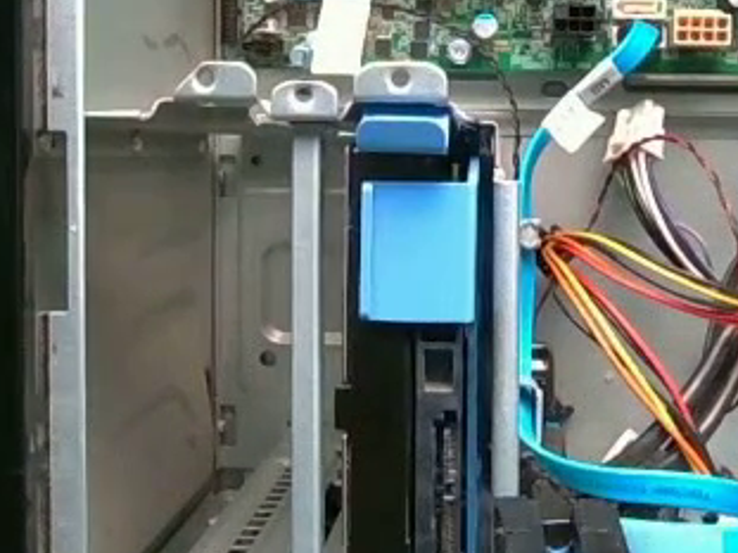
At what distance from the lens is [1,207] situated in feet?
0.55

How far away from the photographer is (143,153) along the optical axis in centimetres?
26.8

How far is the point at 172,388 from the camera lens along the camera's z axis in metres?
0.29

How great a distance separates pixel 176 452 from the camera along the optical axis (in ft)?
0.96

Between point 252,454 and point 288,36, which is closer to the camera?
point 288,36

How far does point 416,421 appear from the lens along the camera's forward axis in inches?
7.21

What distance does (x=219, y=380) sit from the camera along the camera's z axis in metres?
0.34

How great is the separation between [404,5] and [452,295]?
15.8cm

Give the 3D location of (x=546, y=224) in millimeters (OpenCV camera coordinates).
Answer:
(61, -18, 317)

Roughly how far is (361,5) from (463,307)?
0.11 meters

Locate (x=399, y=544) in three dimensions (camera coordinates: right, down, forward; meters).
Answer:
(0.006, 0.051, 0.186)

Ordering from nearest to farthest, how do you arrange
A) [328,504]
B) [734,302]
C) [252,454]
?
[328,504]
[734,302]
[252,454]

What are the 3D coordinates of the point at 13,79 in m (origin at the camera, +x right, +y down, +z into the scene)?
(-0.059, -0.033, 0.164)

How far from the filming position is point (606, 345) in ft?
0.84

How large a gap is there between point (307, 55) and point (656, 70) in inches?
4.53

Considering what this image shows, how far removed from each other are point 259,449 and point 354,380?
0.17 meters

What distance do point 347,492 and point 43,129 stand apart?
0.285 feet

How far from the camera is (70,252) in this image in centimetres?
17.4

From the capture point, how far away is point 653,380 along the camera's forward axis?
0.26m

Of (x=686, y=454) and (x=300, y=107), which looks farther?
(x=686, y=454)

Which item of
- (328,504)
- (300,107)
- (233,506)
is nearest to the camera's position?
(300,107)

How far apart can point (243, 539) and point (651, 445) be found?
0.371ft

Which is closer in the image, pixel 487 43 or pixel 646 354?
pixel 646 354
